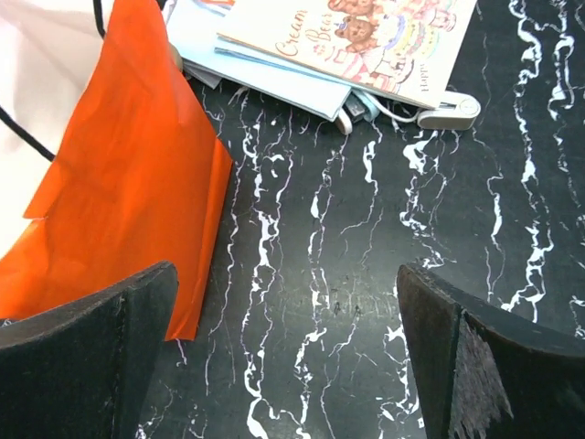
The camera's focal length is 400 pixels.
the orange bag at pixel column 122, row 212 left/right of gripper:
Left.
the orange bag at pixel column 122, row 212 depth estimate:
0.240 m.
